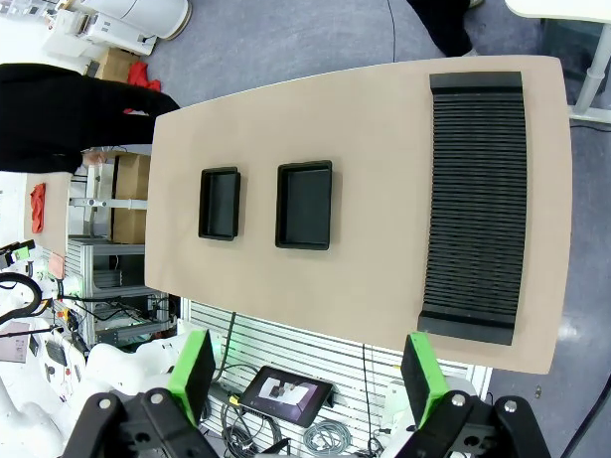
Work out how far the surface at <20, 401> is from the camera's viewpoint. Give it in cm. Roughly 213.8 centimeters.
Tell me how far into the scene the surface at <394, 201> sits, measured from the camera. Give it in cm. Roughly 69.0 centimeters.
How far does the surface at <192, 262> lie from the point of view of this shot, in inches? Roughly 39.8 inches.
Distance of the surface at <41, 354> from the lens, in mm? Roughly 2195 millimeters.
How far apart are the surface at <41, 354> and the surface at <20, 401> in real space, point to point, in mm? Roughly 642 millimeters.
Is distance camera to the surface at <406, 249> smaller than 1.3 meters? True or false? True.
